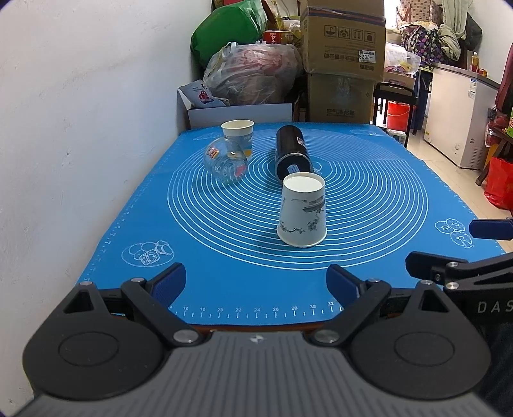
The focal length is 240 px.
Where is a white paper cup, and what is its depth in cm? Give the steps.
Location: (301, 226)
Opposite edges: (301, 172), (301, 247)
Span in the image = 247 - 172 = 75 px
True span: about 9.6 cm
Depth = focal length * true span / span in the image = 240 * 9.6 / 75 = 30.7 cm
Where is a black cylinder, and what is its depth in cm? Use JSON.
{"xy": [292, 158], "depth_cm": 39.3}
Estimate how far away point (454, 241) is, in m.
0.28
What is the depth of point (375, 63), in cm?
58.9
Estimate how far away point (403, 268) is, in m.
0.26
